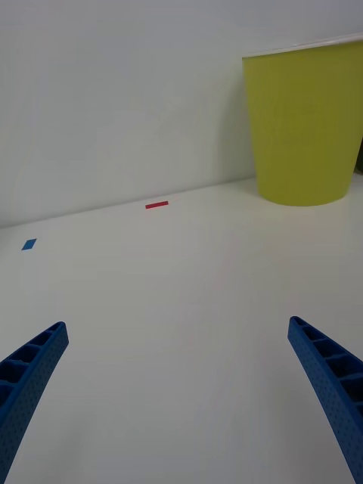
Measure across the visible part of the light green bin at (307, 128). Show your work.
Actual size ≈ 22.7 cm
Edges: (302, 48), (320, 204)
Apparent size = sqrt((320 - 302)^2 + (204 - 48)^2) = 157 px
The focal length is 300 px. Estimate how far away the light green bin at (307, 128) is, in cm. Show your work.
Depth = focal length * actual size / apparent size = 300 * 22.7 / 157 = 43.4 cm
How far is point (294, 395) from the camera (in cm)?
23.7
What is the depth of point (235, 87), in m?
0.537
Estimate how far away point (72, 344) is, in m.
0.320
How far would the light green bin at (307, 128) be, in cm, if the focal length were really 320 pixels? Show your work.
Depth = focal length * actual size / apparent size = 320 * 22.7 / 157 = 46.3 cm
